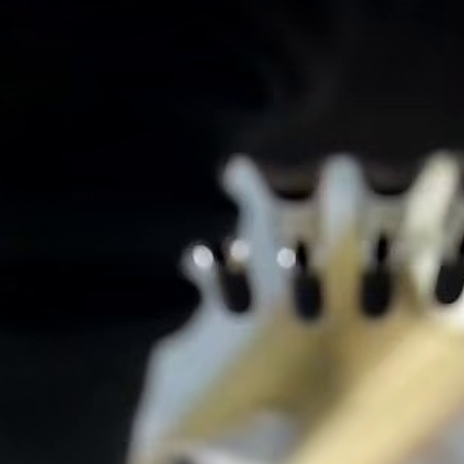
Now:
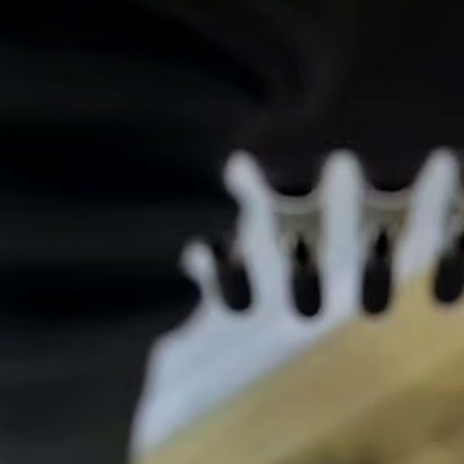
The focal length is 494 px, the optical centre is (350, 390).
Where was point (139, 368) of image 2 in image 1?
on the gripper
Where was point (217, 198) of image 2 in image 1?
on the gripper
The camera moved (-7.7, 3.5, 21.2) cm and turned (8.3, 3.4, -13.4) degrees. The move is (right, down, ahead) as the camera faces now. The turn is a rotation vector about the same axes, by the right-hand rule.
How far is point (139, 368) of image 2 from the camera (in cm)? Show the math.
Same point in image 1: it moves with the camera, so can't triangulate
Depth by eye ≈ 9.1 cm
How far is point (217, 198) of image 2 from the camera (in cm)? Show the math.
Same point in image 1: it moves with the camera, so can't triangulate
Depth by eye ≈ 7.1 cm
